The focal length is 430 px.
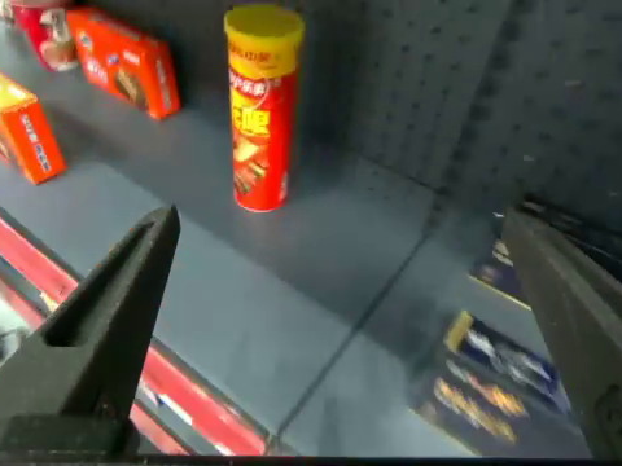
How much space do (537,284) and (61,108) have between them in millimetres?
652

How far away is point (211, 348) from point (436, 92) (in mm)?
316

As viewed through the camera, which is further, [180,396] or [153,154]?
[153,154]

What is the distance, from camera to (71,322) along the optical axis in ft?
0.269

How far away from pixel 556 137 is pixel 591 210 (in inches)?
3.00

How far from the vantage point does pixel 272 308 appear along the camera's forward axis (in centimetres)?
40.9

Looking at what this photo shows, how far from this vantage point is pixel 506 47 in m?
0.343

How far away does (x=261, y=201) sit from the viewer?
0.483 m

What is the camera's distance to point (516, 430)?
28.1 centimetres

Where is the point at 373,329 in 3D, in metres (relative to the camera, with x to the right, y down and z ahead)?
(0.060, 0.092, 0.402)

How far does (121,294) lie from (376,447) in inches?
11.95

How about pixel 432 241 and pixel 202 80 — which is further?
pixel 202 80

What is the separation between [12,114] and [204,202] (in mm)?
210

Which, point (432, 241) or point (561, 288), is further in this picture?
point (432, 241)

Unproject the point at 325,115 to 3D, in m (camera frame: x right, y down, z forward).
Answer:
(0.018, -0.140, 0.504)

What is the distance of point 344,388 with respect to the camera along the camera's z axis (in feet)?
1.187

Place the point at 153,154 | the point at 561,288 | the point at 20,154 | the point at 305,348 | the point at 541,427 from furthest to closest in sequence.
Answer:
the point at 153,154
the point at 20,154
the point at 305,348
the point at 541,427
the point at 561,288

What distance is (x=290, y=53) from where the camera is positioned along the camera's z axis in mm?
370

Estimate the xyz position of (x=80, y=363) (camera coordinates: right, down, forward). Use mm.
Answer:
(-39, 22, 72)

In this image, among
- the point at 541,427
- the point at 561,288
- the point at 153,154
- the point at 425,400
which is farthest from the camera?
the point at 153,154

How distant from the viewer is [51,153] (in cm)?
48.2

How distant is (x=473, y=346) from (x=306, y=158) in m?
0.344

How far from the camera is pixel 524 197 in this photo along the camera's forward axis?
1.334 feet
